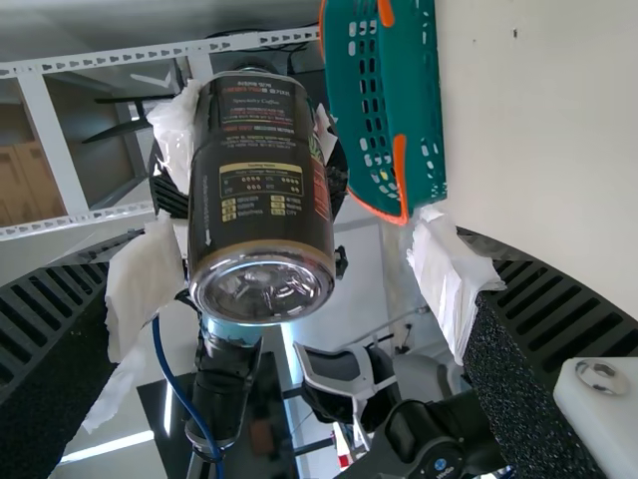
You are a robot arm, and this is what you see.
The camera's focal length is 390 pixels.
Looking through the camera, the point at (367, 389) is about 76.2 inches away.
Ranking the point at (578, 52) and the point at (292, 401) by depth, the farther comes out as the point at (292, 401).
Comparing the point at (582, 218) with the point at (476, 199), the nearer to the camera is the point at (582, 218).
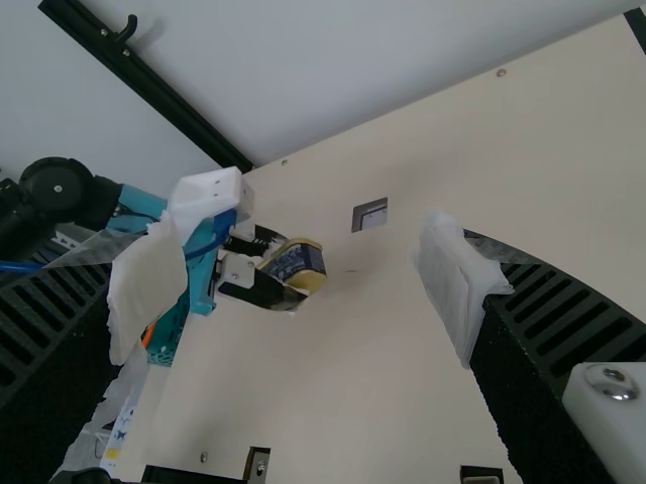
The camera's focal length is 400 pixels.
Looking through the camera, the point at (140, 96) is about 30.5 inches away.
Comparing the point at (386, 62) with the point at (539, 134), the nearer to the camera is the point at (539, 134).
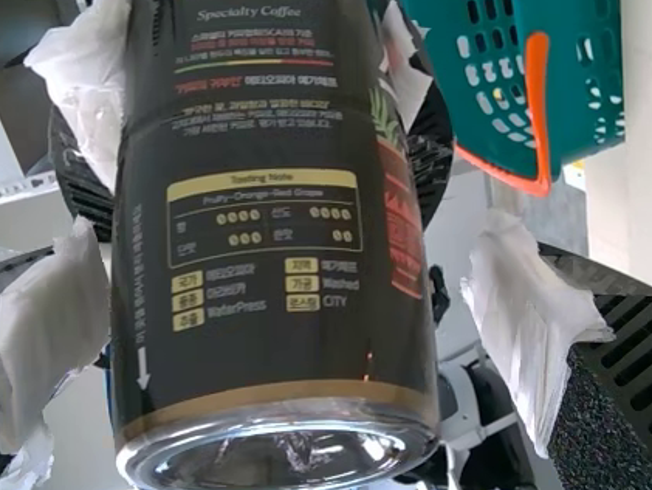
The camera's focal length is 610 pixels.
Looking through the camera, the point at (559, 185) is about 82.8 inches away.
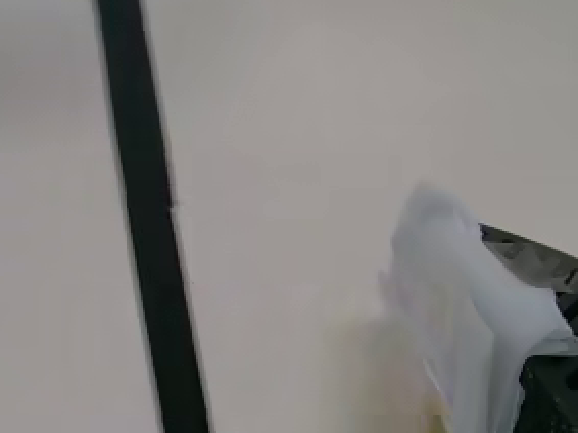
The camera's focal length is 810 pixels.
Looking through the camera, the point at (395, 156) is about 12.6 inches away.
